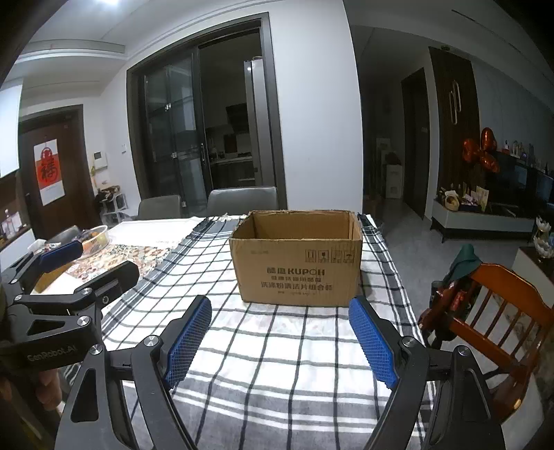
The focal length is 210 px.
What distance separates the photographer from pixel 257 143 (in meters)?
1.696

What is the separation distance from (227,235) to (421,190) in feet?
9.259

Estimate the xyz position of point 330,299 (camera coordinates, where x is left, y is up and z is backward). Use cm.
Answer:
(-9.6, -11.6, -39.1)

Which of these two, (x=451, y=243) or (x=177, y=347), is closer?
(x=177, y=347)

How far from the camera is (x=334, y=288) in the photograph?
1.233 feet

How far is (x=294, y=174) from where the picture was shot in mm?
1562

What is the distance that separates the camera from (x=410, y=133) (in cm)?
254.8

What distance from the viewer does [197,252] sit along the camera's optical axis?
26.23 inches

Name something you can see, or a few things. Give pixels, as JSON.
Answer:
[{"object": "wooden chair", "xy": [492, 318]}]

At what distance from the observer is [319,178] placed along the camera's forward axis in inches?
60.66

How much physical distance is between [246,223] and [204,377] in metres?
0.319

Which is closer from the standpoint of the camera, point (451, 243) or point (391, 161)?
point (451, 243)

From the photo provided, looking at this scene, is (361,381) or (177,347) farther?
(361,381)

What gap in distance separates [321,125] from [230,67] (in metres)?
2.901

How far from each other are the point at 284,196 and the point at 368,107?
8.967 feet

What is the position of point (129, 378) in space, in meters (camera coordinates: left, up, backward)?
(0.066, -0.061, -0.060)

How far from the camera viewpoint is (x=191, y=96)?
147.3 cm

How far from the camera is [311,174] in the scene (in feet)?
5.043
